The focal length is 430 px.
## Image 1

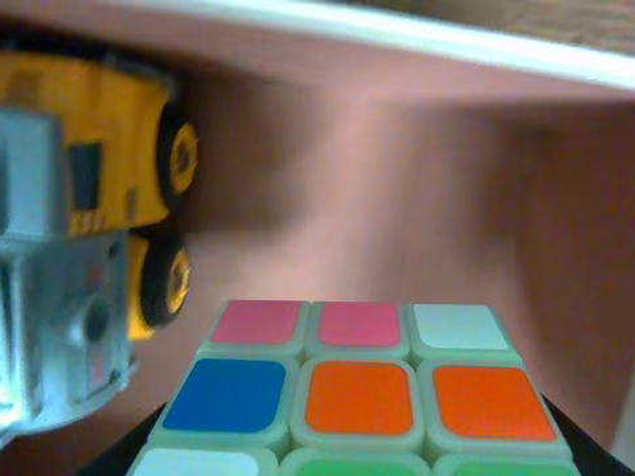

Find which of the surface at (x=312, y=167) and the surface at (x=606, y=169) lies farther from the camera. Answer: surface at (x=312, y=167)
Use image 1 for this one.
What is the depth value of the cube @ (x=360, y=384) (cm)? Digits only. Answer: 6.8
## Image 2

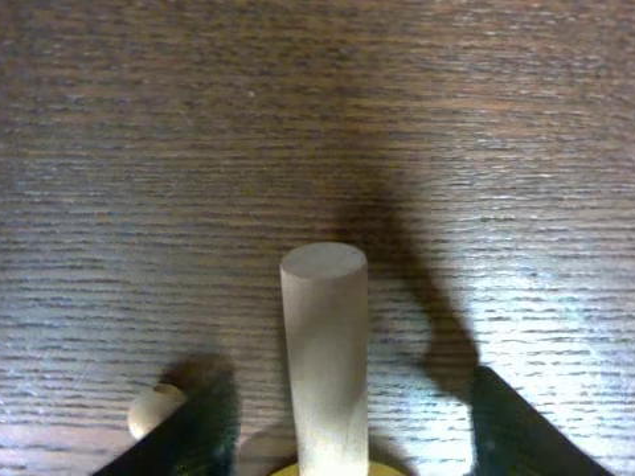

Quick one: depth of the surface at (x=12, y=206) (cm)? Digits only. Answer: 8.7
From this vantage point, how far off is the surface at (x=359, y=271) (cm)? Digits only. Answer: 7.3
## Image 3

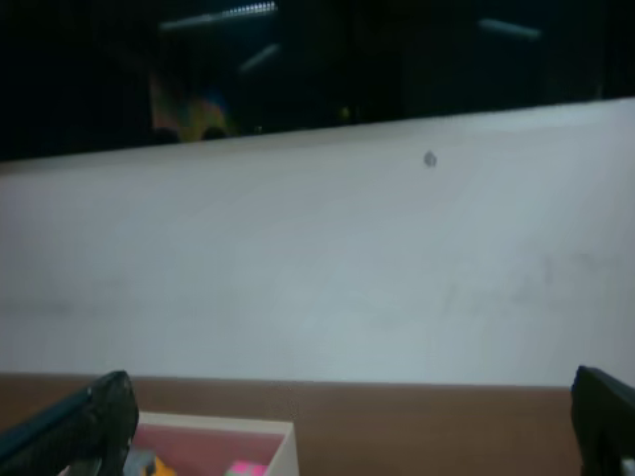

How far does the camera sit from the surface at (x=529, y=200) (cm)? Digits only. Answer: 57.4
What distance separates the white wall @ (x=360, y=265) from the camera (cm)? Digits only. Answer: 64.7
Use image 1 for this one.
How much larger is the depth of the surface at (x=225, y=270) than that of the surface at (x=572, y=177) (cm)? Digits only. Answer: 4.1
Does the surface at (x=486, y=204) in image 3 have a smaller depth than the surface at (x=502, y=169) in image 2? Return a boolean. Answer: False
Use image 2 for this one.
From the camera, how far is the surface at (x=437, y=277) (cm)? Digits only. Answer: 8.9
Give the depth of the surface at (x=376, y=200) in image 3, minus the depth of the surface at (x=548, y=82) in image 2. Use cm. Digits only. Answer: 55.1
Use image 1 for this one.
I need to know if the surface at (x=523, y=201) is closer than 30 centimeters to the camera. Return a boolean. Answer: True
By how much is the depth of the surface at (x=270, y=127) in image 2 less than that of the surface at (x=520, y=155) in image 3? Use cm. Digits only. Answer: 48.7
